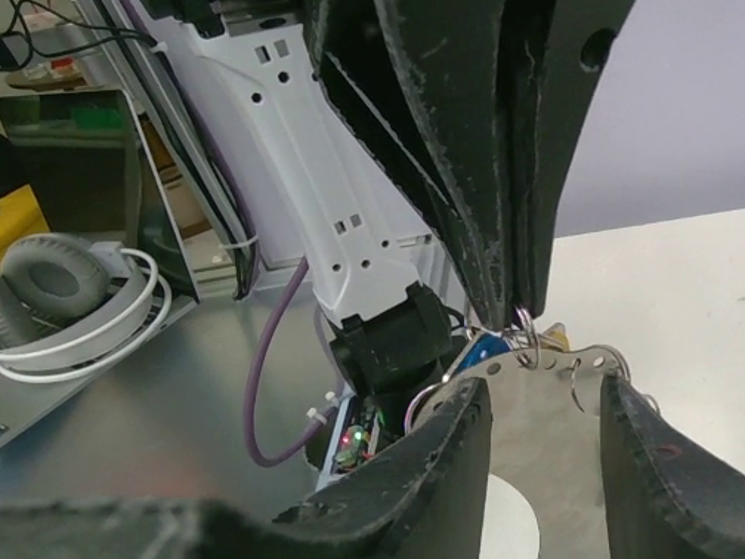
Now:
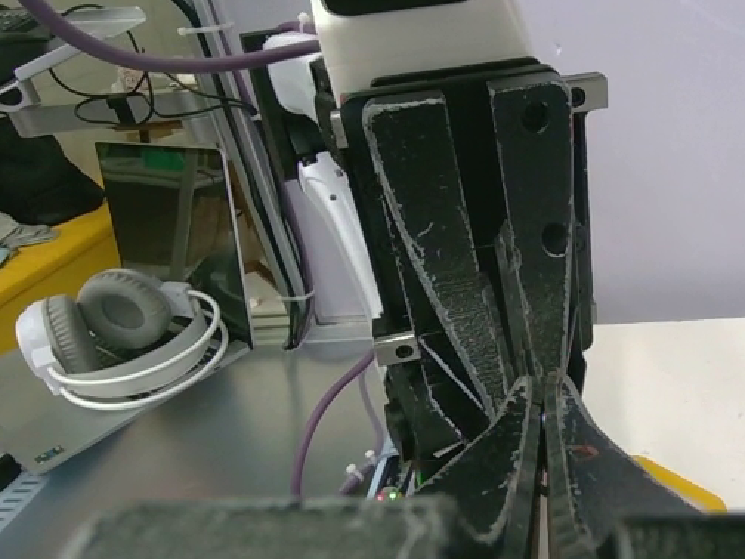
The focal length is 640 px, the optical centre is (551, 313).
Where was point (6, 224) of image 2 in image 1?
out of view
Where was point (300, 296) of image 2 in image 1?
[243, 242]
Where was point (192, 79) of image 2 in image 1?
[75, 10]
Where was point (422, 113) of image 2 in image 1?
moved
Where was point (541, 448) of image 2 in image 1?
on the gripper
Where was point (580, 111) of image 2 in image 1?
moved
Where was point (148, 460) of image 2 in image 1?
[103, 428]
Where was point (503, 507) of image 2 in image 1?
on the gripper
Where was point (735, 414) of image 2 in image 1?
[704, 314]
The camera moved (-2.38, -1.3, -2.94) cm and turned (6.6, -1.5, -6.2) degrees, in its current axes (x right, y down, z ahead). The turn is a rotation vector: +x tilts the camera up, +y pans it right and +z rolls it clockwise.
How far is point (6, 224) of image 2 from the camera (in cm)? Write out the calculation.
Same point in image 1: out of view, so can't triangulate
Estimated depth ≈ 231.9 cm
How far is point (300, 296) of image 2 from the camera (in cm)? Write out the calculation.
Same point in image 1: (243, 242)
Lens distortion: small
Without the rotation = (243, 242) rotated by (-6.6, 1.5, 6.2) degrees = (271, 285)
Disparity in x = 271 − 300 = -29 px
Pixels from centre = 271 − 551 = -280 px
Depth = (focal length × move right − pixels from centre × move ahead) ÷ disparity = (640 × (-2.38) − (-280) × (-2.94)) ÷ (-29) = (-1523.2 − 823.2) ÷ (-29) = -2346.4 ÷ (-29) = 80.9 cm
